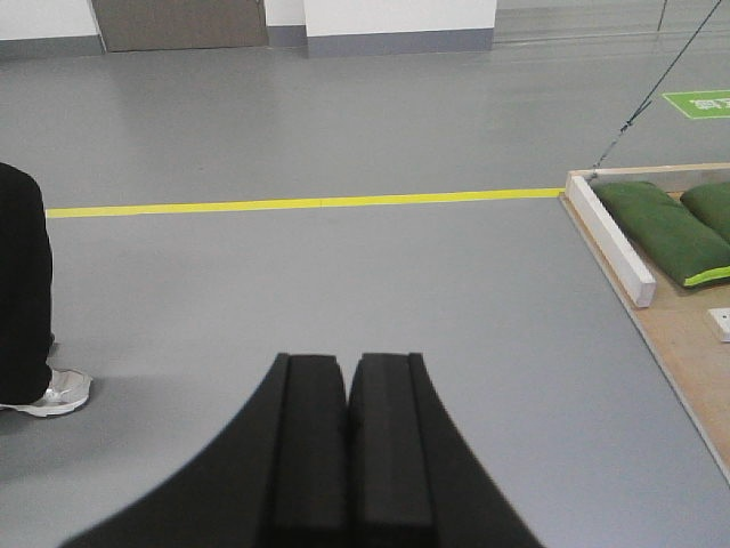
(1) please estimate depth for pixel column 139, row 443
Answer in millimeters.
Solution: About 1134 millimeters.
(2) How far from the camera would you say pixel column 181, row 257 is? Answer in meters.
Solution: About 1.633 meters.
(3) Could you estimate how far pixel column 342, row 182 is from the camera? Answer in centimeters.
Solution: About 193.9 centimeters.
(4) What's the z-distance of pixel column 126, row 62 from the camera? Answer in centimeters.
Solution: About 315.0 centimeters.
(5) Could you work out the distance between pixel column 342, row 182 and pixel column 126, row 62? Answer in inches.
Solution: About 74.6 inches.
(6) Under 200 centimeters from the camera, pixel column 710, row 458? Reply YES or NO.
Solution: YES.
